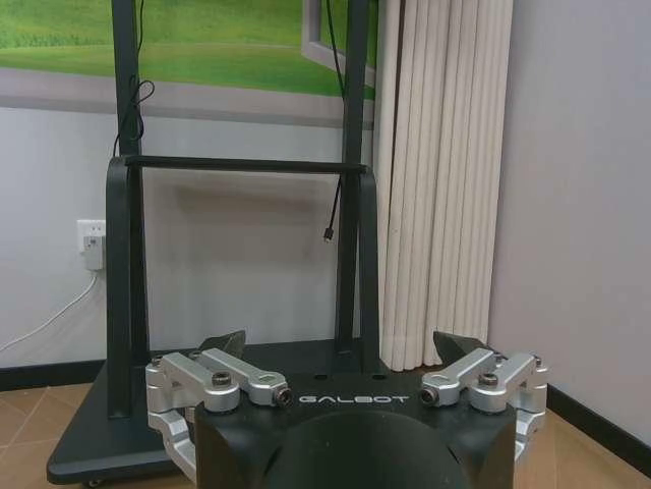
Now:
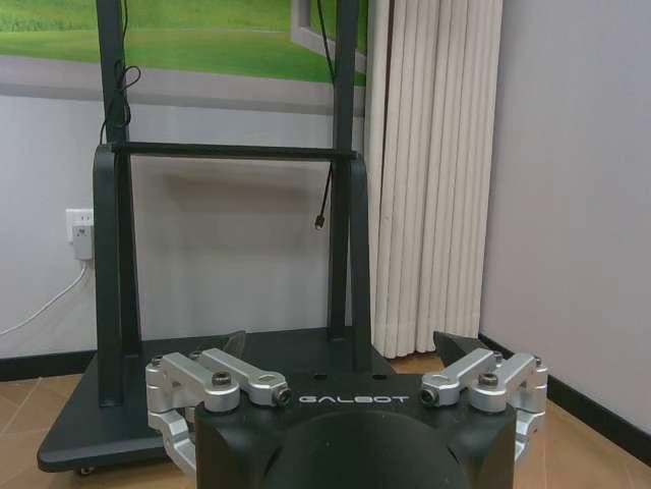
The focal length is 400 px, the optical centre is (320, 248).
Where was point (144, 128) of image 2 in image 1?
[156, 141]
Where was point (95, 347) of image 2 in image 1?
[104, 357]
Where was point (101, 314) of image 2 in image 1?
[111, 325]
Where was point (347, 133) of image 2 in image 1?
[356, 147]
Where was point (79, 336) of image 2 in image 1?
[89, 346]
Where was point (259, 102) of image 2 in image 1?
[270, 115]
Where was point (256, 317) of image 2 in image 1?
[264, 328]
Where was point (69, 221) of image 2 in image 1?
[80, 232]
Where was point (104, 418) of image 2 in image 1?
[112, 429]
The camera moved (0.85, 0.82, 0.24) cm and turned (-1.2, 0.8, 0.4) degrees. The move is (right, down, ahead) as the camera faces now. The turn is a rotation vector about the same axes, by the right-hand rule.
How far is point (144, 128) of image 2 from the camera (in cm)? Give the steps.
Match in image 1: (156, 141)
Lens distortion: small
Without the rotation = (156, 141) rotated by (1.2, -0.8, -0.4) degrees = (148, 132)
Parallax in x = 148 - 144 = 4 px, too small to triangulate
Depth by eye ≈ 97.2 cm
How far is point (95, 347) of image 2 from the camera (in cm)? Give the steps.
Match in image 1: (104, 357)
Lens distortion: small
Without the rotation = (104, 357) rotated by (1.2, -0.8, -0.4) degrees = (99, 350)
Parallax in x = 99 - 95 = 4 px, too small to triangulate
Depth by eye ≈ 102.9 cm
